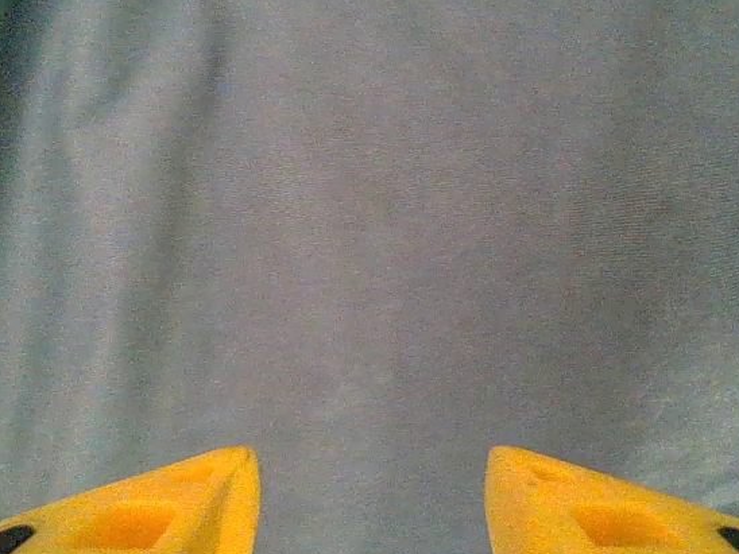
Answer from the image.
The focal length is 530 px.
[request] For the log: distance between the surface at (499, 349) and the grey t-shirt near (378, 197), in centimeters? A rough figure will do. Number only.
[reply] 5
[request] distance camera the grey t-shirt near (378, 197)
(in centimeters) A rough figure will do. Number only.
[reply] 15
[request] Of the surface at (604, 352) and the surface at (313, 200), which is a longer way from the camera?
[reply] surface at (313, 200)
